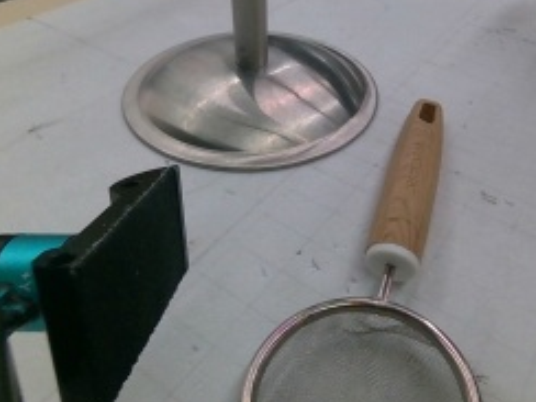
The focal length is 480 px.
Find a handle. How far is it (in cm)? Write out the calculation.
Location: (411, 179)
Edge pixels: (385, 183), (434, 195)
Apparent span = sqrt((434 - 385)^2 + (195 - 183)^2) = 50 px
True span ≈ 2.1 cm
Distance from the camera = focal length * true span / apparent span = 480 * 2.1 / 50 = 20.2 cm
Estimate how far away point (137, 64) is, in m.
0.303
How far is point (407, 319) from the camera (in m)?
0.160
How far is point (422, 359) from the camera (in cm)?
16.0
